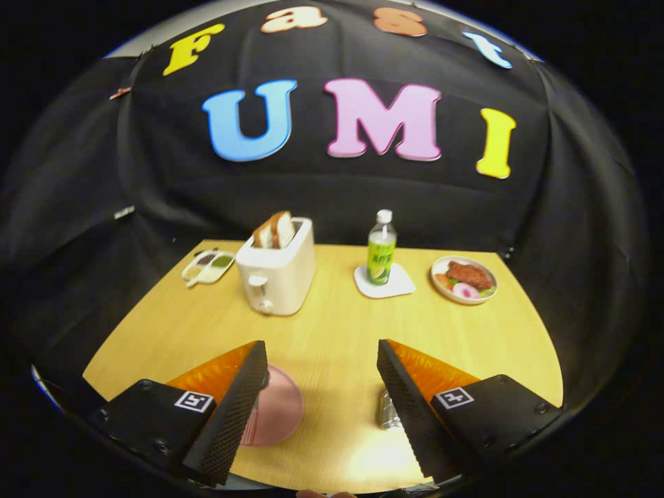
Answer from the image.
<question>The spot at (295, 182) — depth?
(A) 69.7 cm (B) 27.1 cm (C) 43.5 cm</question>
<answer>A</answer>
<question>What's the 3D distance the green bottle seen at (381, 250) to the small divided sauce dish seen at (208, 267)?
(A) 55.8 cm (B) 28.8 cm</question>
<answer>A</answer>
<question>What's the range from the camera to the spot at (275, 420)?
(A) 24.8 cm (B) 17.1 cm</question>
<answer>A</answer>
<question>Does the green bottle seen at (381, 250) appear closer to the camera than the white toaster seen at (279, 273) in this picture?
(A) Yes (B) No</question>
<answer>B</answer>
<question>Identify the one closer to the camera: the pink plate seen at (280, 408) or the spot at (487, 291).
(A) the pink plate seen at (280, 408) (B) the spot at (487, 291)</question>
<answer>A</answer>
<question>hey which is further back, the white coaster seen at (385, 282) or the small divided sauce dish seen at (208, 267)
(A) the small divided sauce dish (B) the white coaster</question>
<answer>A</answer>
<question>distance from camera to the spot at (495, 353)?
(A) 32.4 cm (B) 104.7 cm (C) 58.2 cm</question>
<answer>A</answer>
